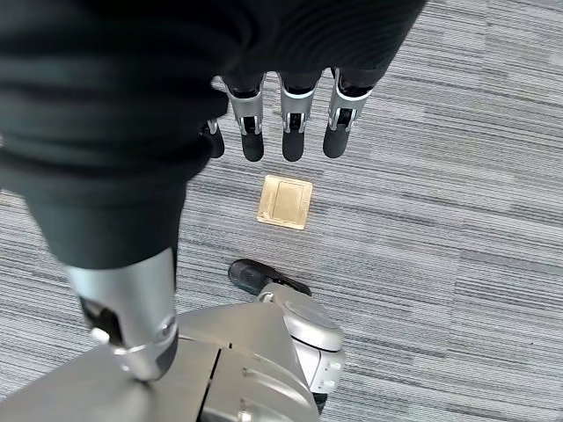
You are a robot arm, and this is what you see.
When the spot at (80,398) and the spot at (339,226) are compared by camera distance, the farther is the spot at (339,226).
When the spot at (331,123) and the spot at (525,179) are compared by camera distance, the farther is the spot at (525,179).
The distance between the camera and the spot at (544,111) comes out to 0.60 meters.
The distance between the lens and the spot at (340,262) is 0.59 meters.
Along the camera's viewing axis, the spot at (394,99) is 0.59 meters out.
Measured in 3D, the distance from the spot at (340,262) to the spot at (544,111) is 0.56 meters.
